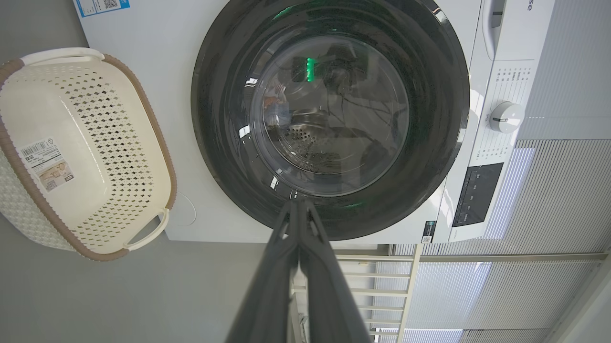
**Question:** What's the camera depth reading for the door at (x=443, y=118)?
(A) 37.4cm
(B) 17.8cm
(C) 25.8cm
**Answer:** (A)

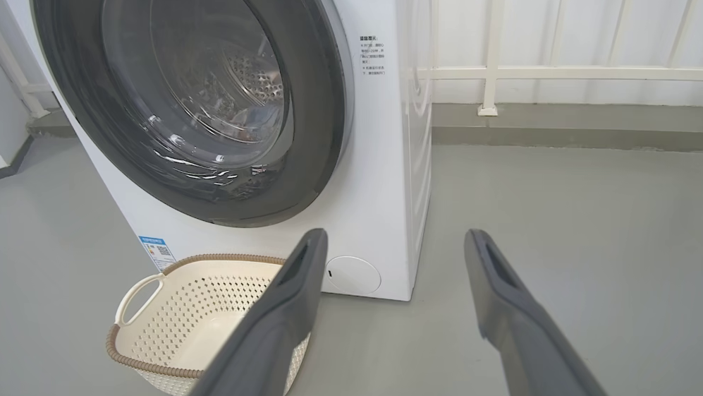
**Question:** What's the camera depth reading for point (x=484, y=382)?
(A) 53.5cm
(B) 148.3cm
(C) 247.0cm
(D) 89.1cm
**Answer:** (A)

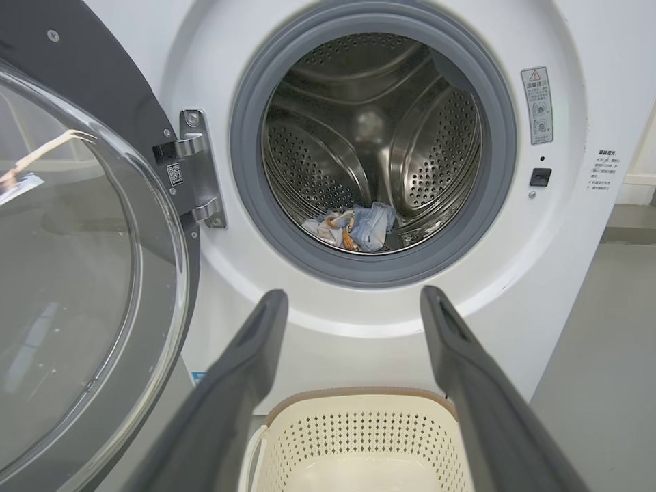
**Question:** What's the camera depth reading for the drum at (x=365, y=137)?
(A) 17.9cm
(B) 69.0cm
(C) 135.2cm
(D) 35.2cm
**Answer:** (B)

